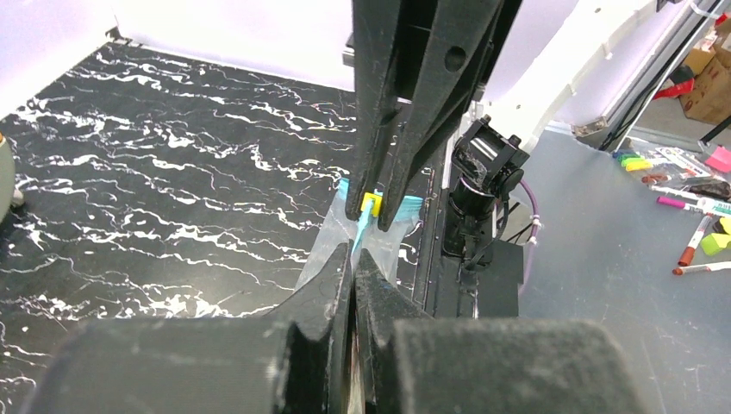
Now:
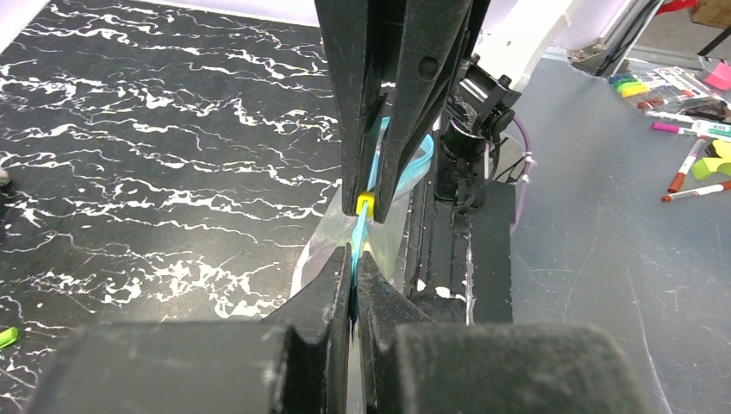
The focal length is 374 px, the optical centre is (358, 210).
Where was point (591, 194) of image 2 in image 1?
[600, 261]
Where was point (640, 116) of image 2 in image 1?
[645, 189]
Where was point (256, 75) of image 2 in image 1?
[275, 125]
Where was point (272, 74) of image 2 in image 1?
[291, 126]
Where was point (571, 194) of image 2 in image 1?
[579, 259]
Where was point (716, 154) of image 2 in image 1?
[724, 231]
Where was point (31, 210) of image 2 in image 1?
[38, 232]
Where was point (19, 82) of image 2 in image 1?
[53, 115]
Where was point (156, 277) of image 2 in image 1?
[150, 309]
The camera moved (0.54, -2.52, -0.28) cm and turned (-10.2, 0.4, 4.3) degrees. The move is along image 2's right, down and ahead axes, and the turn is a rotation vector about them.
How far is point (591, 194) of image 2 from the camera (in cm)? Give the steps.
Match in image 1: (600, 261)
Lens distortion: small
With the camera's turn undone = (600, 261) rotated by (10.2, -0.4, -4.3) degrees = (596, 176)
Shift in y = 176 - 194 = -18 px
Pixels from centre = 176 - 210 = -34 px
Depth = (focal length * move down - pixels from centre * move ahead) / shift = (374 * (-2.52) - (-34) * (-0.28)) / (-18) = (-942.48 - 9.52) / (-18) = -952 / (-18) = 52.9 cm
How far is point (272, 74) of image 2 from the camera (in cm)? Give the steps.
Match in image 1: (291, 126)
Lens distortion: small
With the camera's turn undone = (291, 126) rotated by (10.2, -0.4, -4.3) degrees = (275, 58)
Shift in y = 58 - 74 = -16 px
Pixels from centre = 58 - 210 = -152 px
Depth = (focal length * move down - pixels from centre * move ahead) / shift = (374 * (-2.52) - (-152) * (-0.28)) / (-16) = (-942.48 - 42.56) / (-16) = -985.04 / (-16) = 61.6 cm
